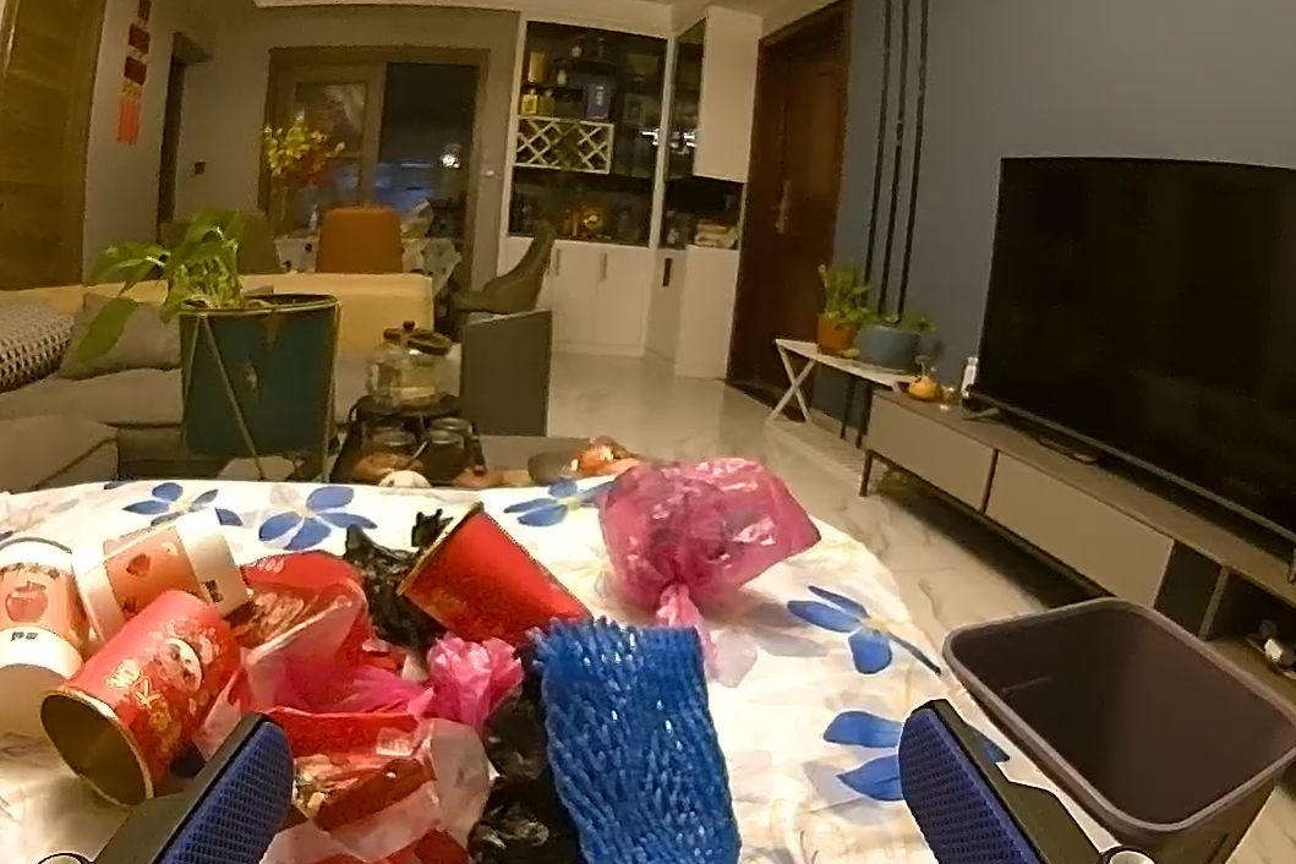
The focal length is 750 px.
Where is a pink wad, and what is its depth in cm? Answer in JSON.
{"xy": [692, 530], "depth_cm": 42.1}
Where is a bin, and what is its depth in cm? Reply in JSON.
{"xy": [1141, 723], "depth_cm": 48.4}
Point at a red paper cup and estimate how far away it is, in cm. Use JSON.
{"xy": [134, 706], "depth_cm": 23.3}
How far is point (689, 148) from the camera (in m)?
4.390
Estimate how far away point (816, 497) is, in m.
2.529
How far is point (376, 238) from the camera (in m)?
3.015
